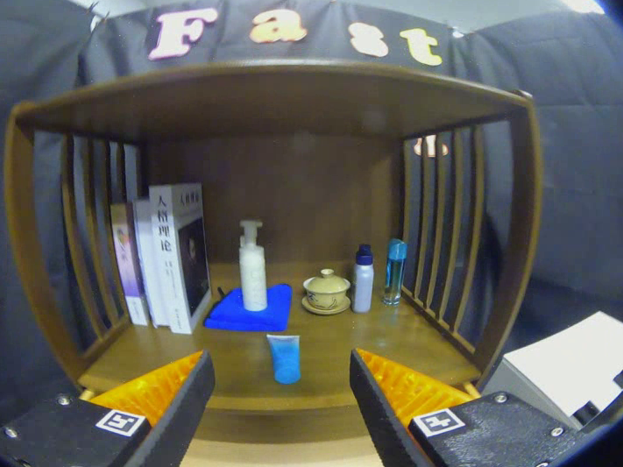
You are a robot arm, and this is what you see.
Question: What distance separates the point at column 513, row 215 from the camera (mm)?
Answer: roughly 260 mm

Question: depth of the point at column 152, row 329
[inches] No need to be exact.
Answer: roughly 16 in

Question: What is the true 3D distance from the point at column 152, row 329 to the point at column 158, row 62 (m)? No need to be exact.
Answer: roughly 1.06 m

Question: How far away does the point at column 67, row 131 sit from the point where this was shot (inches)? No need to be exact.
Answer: roughly 9 in

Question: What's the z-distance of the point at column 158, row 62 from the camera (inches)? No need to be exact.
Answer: roughly 31 in

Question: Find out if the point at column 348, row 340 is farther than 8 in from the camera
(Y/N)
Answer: Y

